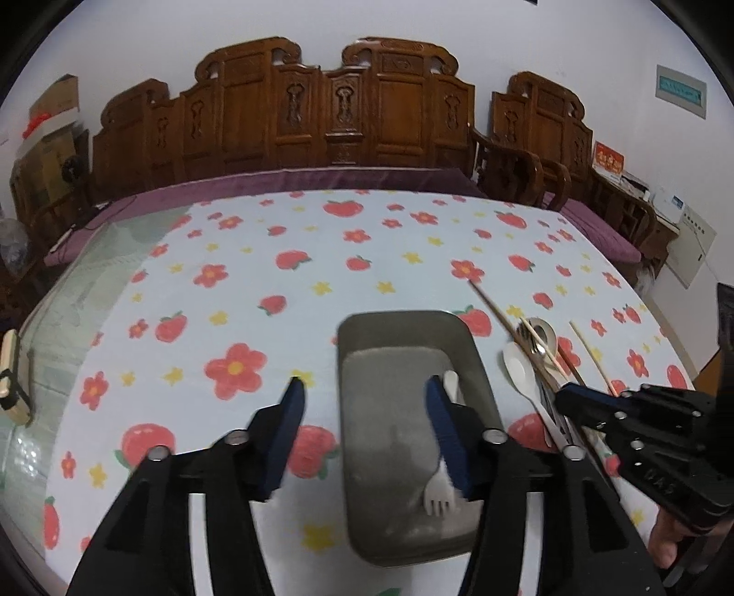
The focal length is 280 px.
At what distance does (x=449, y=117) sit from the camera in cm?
102.3

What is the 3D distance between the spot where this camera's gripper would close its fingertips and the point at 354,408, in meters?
0.13

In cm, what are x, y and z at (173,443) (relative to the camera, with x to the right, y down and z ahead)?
(-18.4, 12.5, 20.1)

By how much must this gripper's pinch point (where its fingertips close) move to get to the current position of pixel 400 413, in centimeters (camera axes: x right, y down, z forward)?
(3.1, 5.8, 11.3)

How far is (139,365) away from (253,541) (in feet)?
1.08

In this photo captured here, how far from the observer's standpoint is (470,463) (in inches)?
2.72

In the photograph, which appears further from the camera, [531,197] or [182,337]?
[531,197]

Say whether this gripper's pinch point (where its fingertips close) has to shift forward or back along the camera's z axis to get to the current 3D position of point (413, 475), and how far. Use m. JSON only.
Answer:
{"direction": "forward", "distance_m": 0.072}

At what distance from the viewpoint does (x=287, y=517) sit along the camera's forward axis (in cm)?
17.2

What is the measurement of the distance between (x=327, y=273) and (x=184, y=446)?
0.925ft

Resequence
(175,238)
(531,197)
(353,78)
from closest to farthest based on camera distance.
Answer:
1. (175,238)
2. (531,197)
3. (353,78)

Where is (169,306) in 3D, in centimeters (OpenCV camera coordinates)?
(-27.7, -0.8, 32.7)

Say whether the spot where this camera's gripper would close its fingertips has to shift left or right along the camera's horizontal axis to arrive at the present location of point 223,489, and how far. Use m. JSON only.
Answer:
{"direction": "left", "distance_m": 0.036}

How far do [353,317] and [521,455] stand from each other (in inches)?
7.92

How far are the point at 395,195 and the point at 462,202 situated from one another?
163 millimetres

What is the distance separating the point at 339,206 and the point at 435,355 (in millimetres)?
386

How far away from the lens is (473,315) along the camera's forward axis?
34.2 cm

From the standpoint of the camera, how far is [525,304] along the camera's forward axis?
1.184 feet

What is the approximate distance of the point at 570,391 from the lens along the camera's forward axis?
0.452ft

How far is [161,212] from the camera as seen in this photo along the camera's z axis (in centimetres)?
55.8

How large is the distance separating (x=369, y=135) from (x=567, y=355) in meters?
1.16

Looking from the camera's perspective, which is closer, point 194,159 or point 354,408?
point 354,408

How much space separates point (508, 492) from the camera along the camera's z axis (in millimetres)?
53

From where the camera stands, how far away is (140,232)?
0.49 meters

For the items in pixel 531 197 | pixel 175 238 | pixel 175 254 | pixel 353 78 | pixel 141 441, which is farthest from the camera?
pixel 353 78

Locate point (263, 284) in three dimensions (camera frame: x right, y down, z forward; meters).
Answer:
(-0.140, -0.037, 0.365)

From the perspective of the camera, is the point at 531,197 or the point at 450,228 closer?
the point at 450,228
